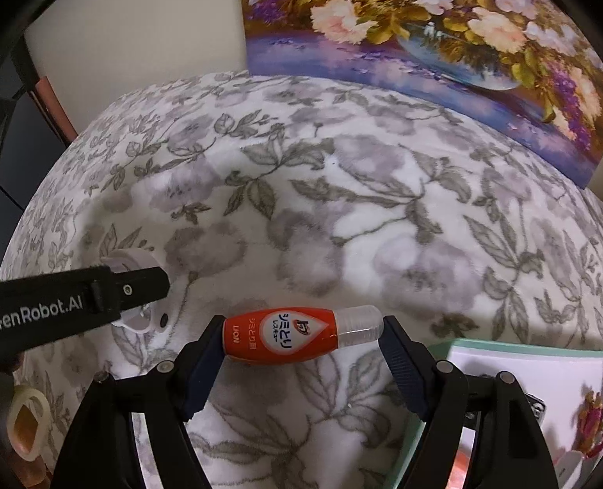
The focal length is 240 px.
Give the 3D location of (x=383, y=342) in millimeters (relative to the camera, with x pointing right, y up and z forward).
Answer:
(40, -47, 103)

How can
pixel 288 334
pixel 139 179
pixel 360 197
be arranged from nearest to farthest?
1. pixel 288 334
2. pixel 360 197
3. pixel 139 179

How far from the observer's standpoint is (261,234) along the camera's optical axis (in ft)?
0.540

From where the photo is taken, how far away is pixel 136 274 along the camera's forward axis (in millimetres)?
103

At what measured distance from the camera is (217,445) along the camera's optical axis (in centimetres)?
9.9

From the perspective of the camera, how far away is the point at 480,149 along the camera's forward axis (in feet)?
0.638

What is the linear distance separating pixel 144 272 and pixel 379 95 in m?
0.307

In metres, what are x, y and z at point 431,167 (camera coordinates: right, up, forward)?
(0.108, 0.065, 0.171)

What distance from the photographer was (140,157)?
23.9 centimetres

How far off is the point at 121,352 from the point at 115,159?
27.3 cm

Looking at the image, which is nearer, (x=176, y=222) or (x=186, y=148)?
(x=176, y=222)

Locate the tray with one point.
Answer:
(537, 362)

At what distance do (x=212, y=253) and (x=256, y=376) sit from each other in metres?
0.089

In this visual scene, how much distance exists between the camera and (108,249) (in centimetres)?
17.5

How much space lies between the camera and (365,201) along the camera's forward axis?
0.165 meters

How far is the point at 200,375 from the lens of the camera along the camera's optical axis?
0.238ft

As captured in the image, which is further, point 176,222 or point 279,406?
point 176,222

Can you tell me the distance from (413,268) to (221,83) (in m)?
0.385
